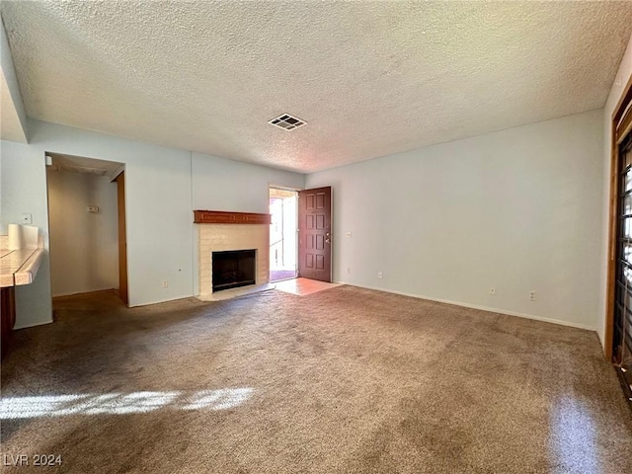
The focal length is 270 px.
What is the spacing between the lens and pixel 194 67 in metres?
2.20

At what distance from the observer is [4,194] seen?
3.10m

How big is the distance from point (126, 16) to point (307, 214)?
4.88 meters

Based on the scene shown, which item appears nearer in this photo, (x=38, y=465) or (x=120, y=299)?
(x=38, y=465)

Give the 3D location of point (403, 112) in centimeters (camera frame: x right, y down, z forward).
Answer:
(101, -144, 308)

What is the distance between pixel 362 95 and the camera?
266 cm

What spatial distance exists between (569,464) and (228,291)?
4.69 m

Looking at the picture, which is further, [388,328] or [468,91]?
[388,328]

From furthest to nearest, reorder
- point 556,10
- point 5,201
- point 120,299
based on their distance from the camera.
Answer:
point 120,299 → point 5,201 → point 556,10

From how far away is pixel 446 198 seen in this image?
4.23m

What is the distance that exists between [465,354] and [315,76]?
2869 mm

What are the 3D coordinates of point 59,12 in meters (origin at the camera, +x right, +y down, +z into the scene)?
(-1.57, -1.38, 1.63)

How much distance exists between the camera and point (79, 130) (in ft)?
11.6

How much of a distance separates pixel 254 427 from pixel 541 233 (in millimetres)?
3899

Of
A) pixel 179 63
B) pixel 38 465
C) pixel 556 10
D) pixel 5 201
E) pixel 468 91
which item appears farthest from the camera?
pixel 5 201

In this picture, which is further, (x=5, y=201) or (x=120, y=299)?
(x=120, y=299)

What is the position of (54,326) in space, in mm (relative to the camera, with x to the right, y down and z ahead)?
(-3178, 1087, 3244)

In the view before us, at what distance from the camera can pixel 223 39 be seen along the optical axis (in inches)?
73.7

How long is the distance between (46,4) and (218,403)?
8.79 ft

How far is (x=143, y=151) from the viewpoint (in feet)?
13.5

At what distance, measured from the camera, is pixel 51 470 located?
129 centimetres

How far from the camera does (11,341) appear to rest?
9.09 feet

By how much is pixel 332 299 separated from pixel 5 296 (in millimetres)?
3840
